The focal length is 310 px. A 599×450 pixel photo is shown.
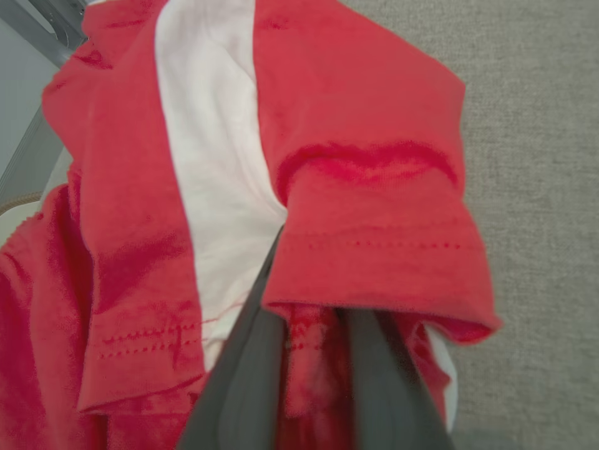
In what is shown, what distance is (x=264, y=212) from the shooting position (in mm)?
104

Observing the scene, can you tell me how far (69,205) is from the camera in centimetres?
12.4

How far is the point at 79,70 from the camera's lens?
0.147m

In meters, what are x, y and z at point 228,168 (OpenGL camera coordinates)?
(-0.025, 0.020, -0.108)

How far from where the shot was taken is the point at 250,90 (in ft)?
0.385

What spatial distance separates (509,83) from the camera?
115 mm

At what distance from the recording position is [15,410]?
98 mm

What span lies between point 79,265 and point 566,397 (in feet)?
0.541

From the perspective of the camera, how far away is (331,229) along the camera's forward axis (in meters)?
0.079

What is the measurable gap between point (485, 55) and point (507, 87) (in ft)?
0.061

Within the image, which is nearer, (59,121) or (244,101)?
(244,101)

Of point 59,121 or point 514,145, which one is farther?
point 59,121

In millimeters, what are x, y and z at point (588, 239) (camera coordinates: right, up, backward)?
(92, -5, -93)

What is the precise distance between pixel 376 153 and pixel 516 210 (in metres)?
0.055

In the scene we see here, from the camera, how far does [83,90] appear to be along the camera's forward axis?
0.139 metres

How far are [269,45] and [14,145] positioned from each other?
2.237 feet

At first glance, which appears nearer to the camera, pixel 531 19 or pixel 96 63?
pixel 531 19
